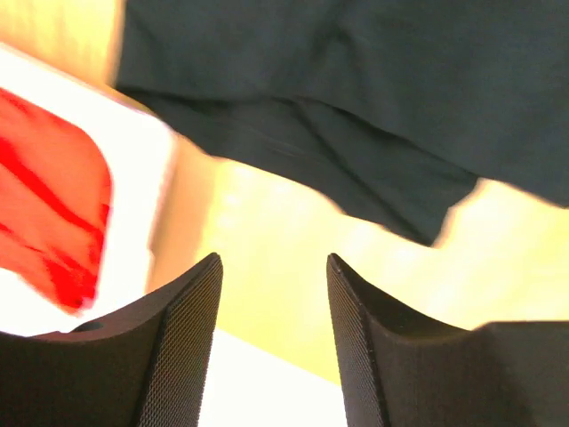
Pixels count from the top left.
- To get my fingers lined up with the black t-shirt seen at (356,90), which way and how far do I move sideways, in mm? Leave out the unit. Count right as positive.
= 49
- Robot self-check: advance 200 mm in gripper direction; still short of the black t-shirt seen at (356,90)? Yes or no?
= no
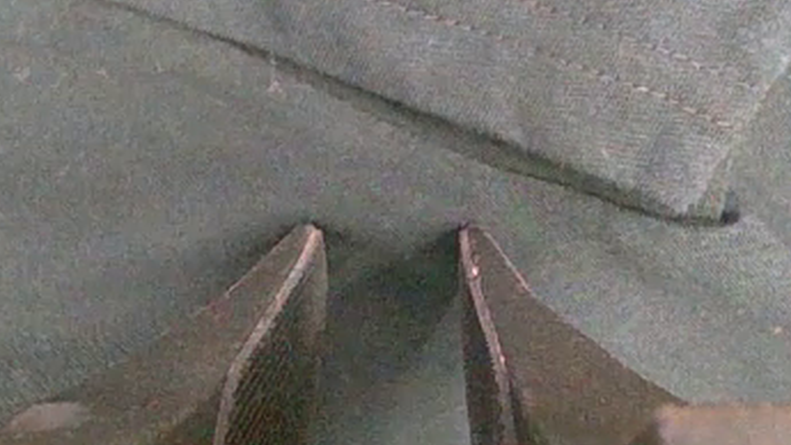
- To get my fingers lined up with the double-stitched sleeve hem seen at (441,8), which way and how far do I move sideways, in mm? Leave out the unit. Use signs: + is right.
= 9
- Robot self-check: advance 10 mm in gripper direction; still short of the double-stitched sleeve hem seen at (441,8)? Yes or no?
= yes
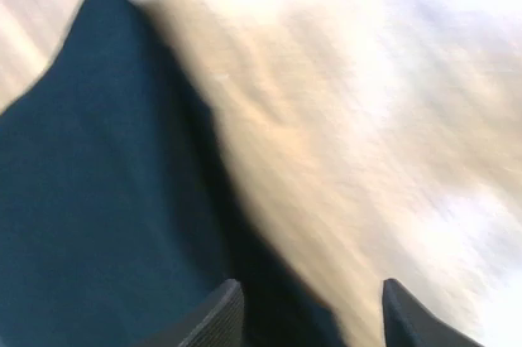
- To get my fingers lined up with the black t-shirt seen at (61,235), which way and how far do I move sideways, in mm? Leave out the unit. Count right as positive.
= -148
- Robot self-check: advance 56 mm in gripper direction; still short of the black t-shirt seen at (61,235)? Yes or no?
= yes
